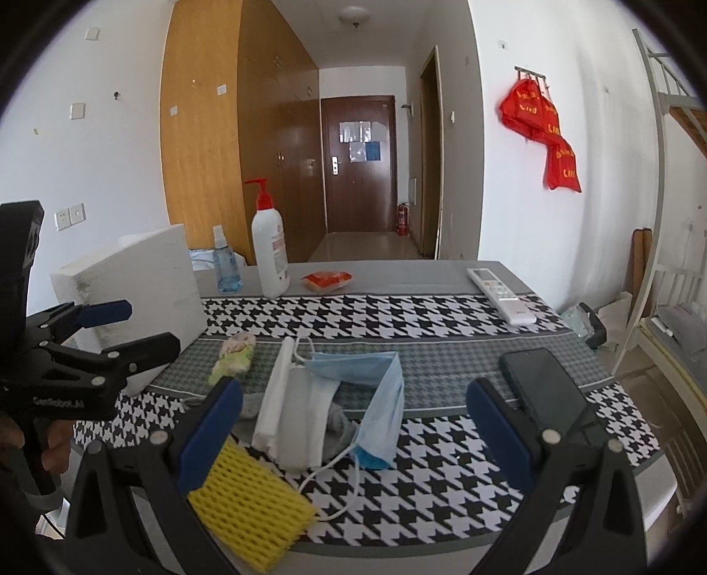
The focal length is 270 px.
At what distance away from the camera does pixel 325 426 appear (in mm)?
196

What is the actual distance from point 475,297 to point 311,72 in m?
3.489

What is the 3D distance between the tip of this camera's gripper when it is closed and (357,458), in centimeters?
9.0

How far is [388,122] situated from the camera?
310.4 centimetres

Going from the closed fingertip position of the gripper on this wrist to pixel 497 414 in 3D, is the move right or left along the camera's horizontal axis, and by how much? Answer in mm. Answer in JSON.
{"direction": "right", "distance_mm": 47}

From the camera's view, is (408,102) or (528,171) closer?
(528,171)

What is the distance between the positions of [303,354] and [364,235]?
3530mm

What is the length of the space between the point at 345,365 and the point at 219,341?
200 mm

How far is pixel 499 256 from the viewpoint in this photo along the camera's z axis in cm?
128.5

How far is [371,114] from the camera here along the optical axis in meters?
3.068

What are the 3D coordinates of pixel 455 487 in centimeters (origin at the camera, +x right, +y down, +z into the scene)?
(7.5, 13.7, 15.5)

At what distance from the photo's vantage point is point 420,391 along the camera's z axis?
24.8cm

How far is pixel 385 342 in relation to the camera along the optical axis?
32.5cm

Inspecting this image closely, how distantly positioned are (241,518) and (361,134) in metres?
3.939

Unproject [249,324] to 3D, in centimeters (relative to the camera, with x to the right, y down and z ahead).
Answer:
(-15.1, 3.4, 37.2)

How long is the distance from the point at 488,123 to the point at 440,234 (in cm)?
110.4

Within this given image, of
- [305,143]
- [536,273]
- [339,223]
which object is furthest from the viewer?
[339,223]

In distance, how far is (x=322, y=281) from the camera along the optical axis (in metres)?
0.445

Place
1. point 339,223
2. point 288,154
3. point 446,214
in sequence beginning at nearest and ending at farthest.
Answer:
1. point 446,214
2. point 288,154
3. point 339,223

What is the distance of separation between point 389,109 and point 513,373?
12.727 feet

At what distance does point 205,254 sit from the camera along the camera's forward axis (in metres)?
1.409

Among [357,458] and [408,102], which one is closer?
[357,458]

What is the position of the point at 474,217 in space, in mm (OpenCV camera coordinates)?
(646, -449, 1300)

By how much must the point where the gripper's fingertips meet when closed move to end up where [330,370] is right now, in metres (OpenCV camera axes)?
(-0.023, 0.027, 0.114)

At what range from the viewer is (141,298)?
23.8 cm

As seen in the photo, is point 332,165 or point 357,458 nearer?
point 357,458

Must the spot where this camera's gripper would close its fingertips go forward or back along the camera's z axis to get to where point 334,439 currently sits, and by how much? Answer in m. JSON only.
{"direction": "forward", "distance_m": 0.059}
